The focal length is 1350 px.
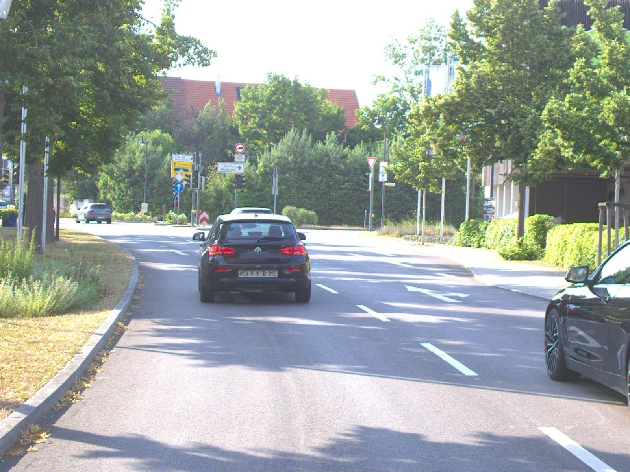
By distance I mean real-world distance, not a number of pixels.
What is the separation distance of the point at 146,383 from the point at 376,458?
3877mm

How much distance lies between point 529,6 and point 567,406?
30324 millimetres

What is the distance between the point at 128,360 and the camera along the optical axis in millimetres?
13677

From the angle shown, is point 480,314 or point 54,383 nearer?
point 54,383

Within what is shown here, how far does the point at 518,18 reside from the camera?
122ft

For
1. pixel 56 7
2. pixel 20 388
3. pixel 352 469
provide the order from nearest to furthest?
1. pixel 352 469
2. pixel 20 388
3. pixel 56 7

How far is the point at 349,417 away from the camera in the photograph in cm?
1004

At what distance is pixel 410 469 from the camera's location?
8029 mm

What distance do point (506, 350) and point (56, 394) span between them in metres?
6.12

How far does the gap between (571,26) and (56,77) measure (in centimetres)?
2227

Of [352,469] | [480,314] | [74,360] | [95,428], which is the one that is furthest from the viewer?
[480,314]

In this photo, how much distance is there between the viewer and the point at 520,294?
978 inches

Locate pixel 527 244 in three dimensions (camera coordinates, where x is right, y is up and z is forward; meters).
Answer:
(6.14, -0.25, 39.03)

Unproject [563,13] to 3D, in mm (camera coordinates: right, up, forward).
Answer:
(7074, 6286, 38343)

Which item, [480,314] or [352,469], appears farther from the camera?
[480,314]

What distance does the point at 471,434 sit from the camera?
9.17 meters

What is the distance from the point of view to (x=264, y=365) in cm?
1329

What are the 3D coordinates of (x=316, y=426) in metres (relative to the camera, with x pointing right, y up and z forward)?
(0.01, -1.33, 9.46)

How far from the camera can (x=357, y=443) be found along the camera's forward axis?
8861 mm

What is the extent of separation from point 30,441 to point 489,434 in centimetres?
310

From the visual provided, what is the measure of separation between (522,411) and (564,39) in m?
29.5

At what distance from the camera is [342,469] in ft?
26.2

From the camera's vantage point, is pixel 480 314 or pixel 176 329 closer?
pixel 176 329
